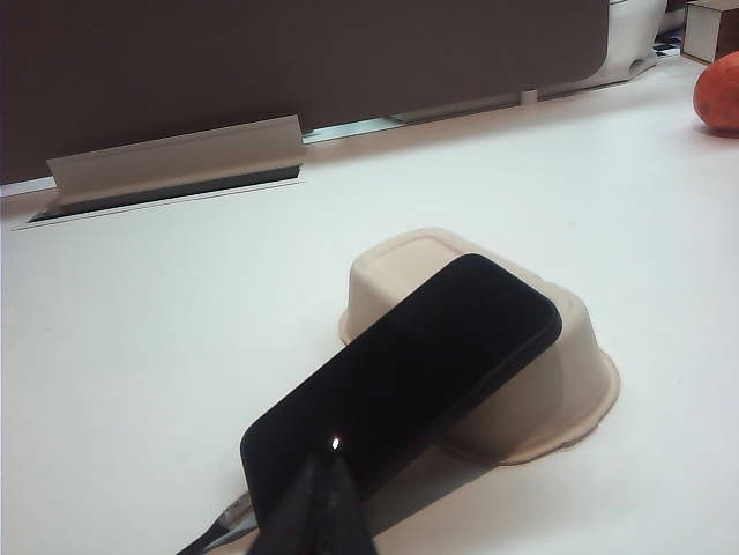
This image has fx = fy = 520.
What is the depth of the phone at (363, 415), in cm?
24.2
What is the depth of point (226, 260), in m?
0.507
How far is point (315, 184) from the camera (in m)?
0.640
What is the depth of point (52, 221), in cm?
69.5
